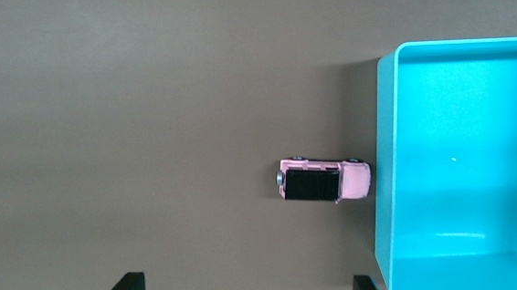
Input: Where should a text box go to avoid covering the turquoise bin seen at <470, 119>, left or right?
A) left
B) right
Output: A
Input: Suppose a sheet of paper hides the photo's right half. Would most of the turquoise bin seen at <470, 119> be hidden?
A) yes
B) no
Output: A
